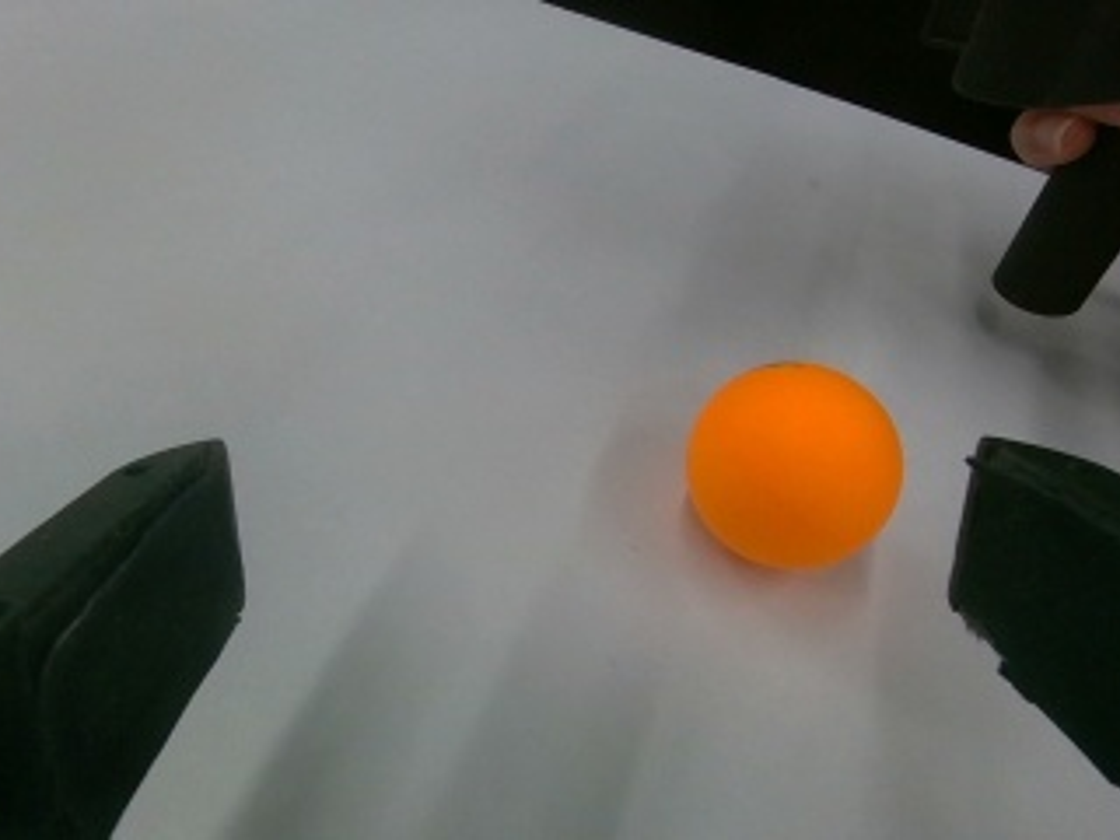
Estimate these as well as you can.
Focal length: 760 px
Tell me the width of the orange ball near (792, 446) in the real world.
1.5 in wide.
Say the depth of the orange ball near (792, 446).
Around 5.3 in.
